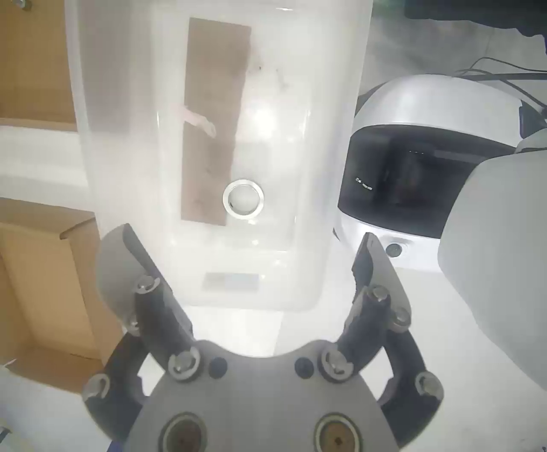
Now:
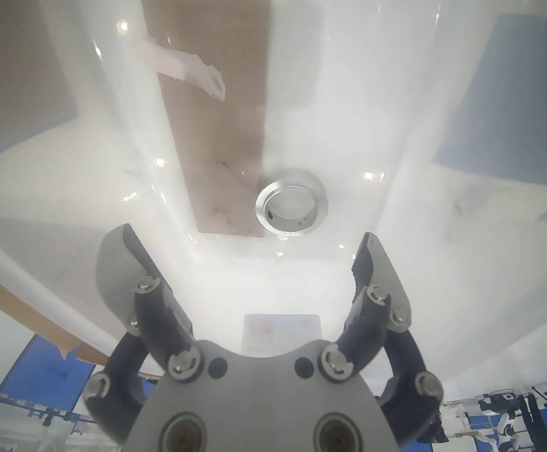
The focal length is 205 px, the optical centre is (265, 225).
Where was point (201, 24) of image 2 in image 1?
[209, 104]
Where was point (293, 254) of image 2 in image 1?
[245, 241]
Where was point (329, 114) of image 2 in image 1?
[264, 150]
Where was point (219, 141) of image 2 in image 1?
[207, 158]
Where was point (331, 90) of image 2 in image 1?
[265, 140]
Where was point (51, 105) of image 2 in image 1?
[119, 121]
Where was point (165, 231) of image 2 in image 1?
[157, 216]
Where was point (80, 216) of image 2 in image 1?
[93, 200]
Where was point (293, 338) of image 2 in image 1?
[240, 284]
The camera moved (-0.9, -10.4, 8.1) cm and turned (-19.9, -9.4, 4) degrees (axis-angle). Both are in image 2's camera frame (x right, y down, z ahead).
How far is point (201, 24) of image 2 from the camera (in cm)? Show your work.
Same point in image 1: (209, 104)
Lens distortion: too large to triangulate
Estimated depth ≈ 9.4 cm
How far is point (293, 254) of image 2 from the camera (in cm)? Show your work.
Same point in image 1: (245, 241)
Lens distortion: small
Corrected for the turn = (245, 241) rotated by (19.9, 9.4, -4) degrees = (278, 169)
Parallax in y = 169 − 254 = -85 px
Pixels from centre = 169 − 225 = -56 px
Depth = (focal length × move down − pixels from centre × move ahead) ÷ parallax = (205 × (-10.4) − (-56) × 8.1) ÷ (-85) = (-2132 − (-453.6)) ÷ (-85) = -1678.4 ÷ (-85) = 19.7 cm
